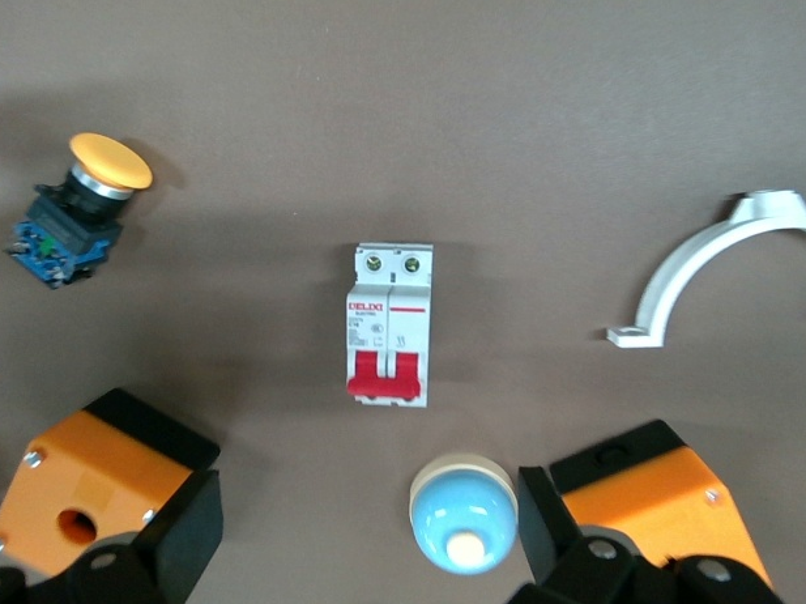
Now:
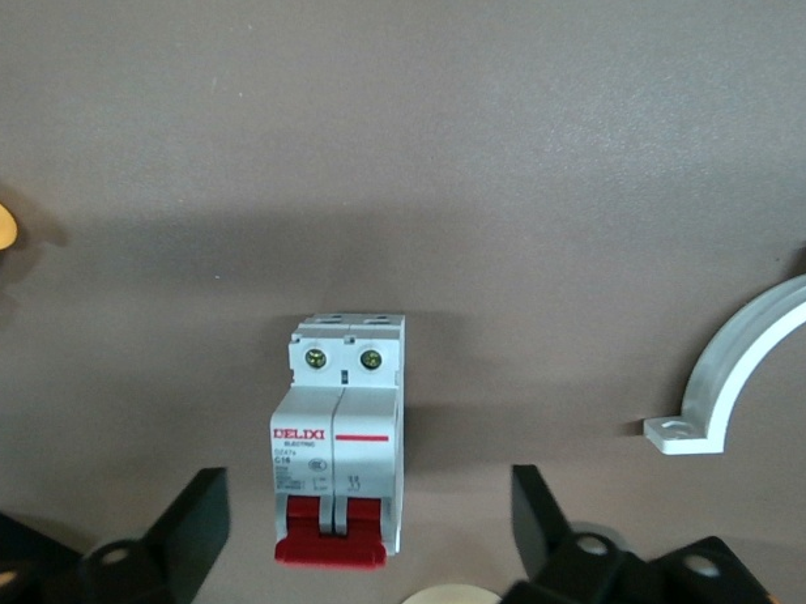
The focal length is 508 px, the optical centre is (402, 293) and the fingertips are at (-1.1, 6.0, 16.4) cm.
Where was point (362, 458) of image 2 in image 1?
[407, 324]
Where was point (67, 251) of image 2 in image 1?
[184, 193]
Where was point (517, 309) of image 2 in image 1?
[516, 241]
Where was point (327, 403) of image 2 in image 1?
[382, 290]
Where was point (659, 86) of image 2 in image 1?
[623, 78]
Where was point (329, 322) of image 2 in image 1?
[380, 244]
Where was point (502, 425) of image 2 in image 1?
[502, 329]
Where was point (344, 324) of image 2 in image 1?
[391, 244]
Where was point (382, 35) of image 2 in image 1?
[423, 37]
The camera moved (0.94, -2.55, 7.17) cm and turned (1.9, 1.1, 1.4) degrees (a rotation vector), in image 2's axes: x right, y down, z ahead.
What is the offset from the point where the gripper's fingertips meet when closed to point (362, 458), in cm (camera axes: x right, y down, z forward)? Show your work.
Match in image 1: (407, 324)
Lens distortion: small
With the camera's turn undone = (407, 324) rotated by (-1.9, -1.1, -1.4) degrees = (398, 341)
Disparity in y = 341 - 458 = -117 px
Pixels from centre = 341 - 293 = 48 px
Depth = (focal length × move down - pixels from centre × move ahead) / disparity = (508 × (-2.55) - 48 × 7.17) / (-117) = (-1295.4 - 344.16) / (-117) = -1639.56 / (-117) = 14.0 cm
Right of the camera = (x - centre x) × depth / focal length = (362 - 402) × 14.0 / 508 = -1.1 cm
Down from the camera = (y - centre y) × depth / focal length = (458 - 293) × 14.0 / 508 = 4.5 cm
From the fingertips = (right, down, depth) - fingertips = (-1.1, 4.5, 14.0) - (-1.1, 6.0, 16.4) = (0.0, -1.5, -2.4) cm
Would the fingertips close on that exact spot? maybe
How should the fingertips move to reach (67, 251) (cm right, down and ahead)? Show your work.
Match in image 1: (184, 193)
Lens distortion: small
With the camera's turn undone = (184, 193) rotated by (-1.9, -1.1, -1.4) degrees = (171, 215)
Disparity in x = 171 - 67 = 104 px
Pixels from centre = 171 - 402 = -231 px
Depth = (focal length × move right - pixels from centre × move ahead) / disparity = (508 × 0.94 - (-231) × 7.17) / 104 = (477.52 - (-1656.27)) / 104 = 2133.79 / 104 = 20.5 cm
Right of the camera ≈ -13.7 cm
Down from the camera ≈ -1.7 cm
From the fingertips = (right, down, depth) - fingertips = (-13.7, -1.7, 20.5) - (-1.1, 6.0, 16.4) = (-12.6, -7.7, 4.1) cm
Would the fingertips close on that exact spot? no
